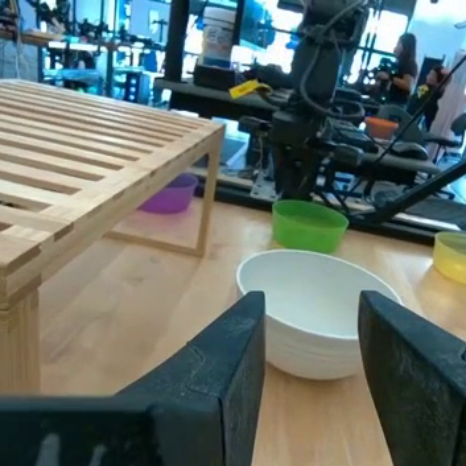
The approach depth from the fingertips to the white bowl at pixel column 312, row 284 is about 29.2 centimetres.
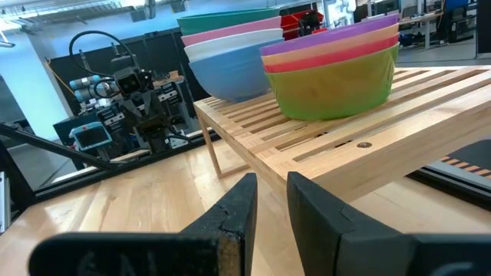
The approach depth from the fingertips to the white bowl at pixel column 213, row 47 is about 24.6 centimetres.
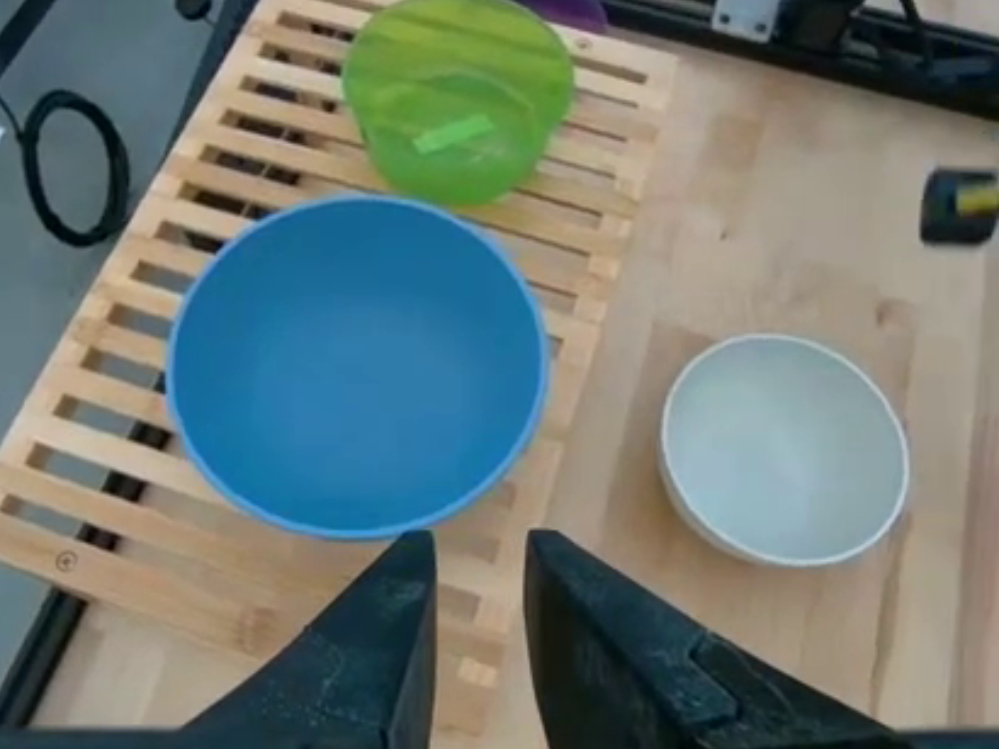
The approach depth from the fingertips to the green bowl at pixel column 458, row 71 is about 39.0 centimetres.
